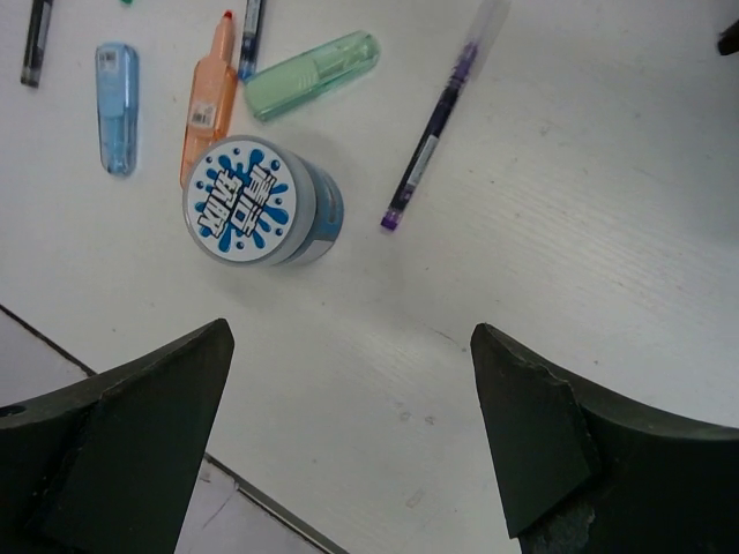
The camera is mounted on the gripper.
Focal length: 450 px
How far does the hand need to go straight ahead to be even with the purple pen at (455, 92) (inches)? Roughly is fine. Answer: About 6 inches.
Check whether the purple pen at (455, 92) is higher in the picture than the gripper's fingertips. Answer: Yes.
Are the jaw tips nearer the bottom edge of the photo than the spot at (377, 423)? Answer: No.
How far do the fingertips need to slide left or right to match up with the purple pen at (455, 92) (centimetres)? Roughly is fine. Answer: Right 5 centimetres.
